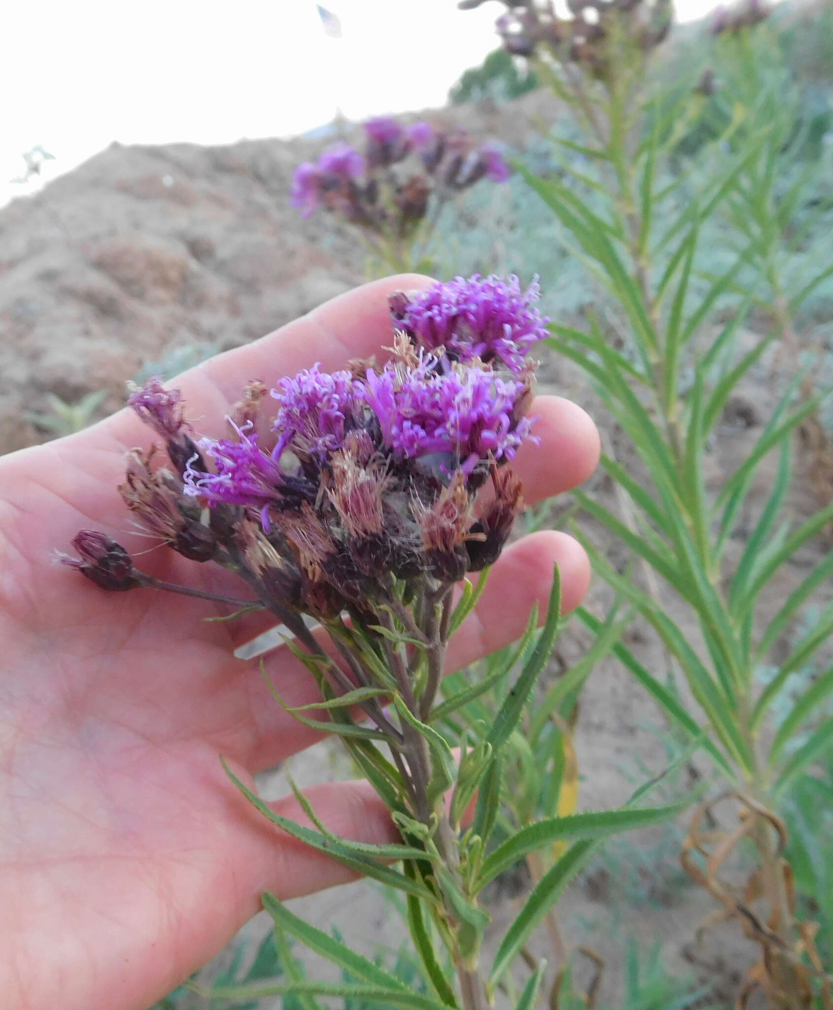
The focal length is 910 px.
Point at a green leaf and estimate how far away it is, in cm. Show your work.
Location: (684, 657)
Edge pixels: (573, 527), (749, 766)
Size in pixels = sqrt((749 - 573)**2 + (766 - 527)**2) = 297 px
Physical size ~ 6.8 cm
Depth = focal length * physical size / size in pixels = 910 * 6.8 / 297 = 20.8 cm
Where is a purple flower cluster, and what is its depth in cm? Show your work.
Location: (350, 463)
Edge pixels: (88, 576), (528, 382)
Size in pixels = sqrt((528 - 88)**2 + (576 - 382)**2) = 481 px
Physical size ~ 8.3 cm
Depth = focal length * physical size / size in pixels = 910 * 8.3 / 481 = 15.7 cm
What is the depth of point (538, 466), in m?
0.20
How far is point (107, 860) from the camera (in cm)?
17.5
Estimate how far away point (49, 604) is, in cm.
19.4
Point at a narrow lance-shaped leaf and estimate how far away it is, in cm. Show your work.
Location: (339, 847)
Edge pixels: (222, 764), (434, 899)
Size in pixels = sqrt((434 - 222)**2 + (899 - 764)**2) = 251 px
Physical size ~ 4.3 cm
Depth = focal length * physical size / size in pixels = 910 * 4.3 / 251 = 15.6 cm
